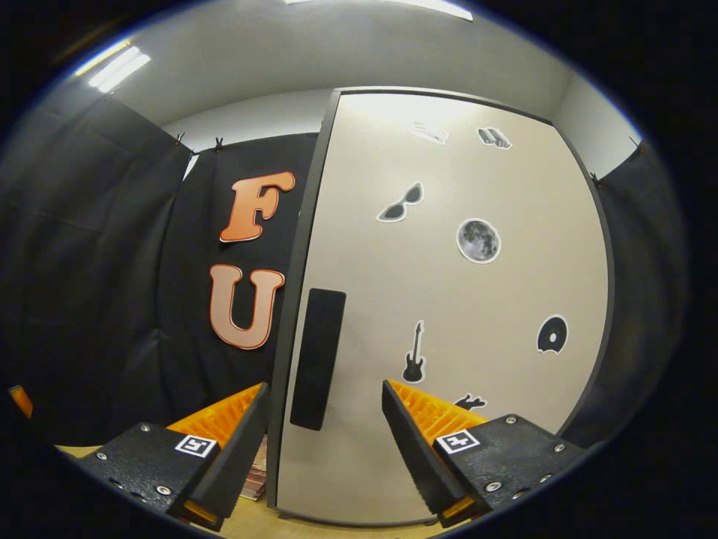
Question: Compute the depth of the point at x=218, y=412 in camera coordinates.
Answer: ~83 mm.

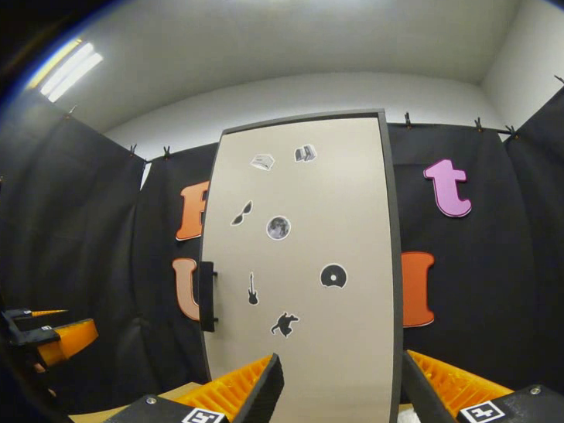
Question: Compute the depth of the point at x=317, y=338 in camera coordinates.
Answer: ~358 mm.

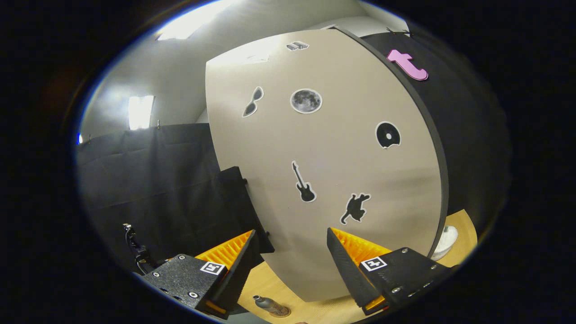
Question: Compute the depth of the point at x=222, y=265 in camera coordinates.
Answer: ~66 mm.

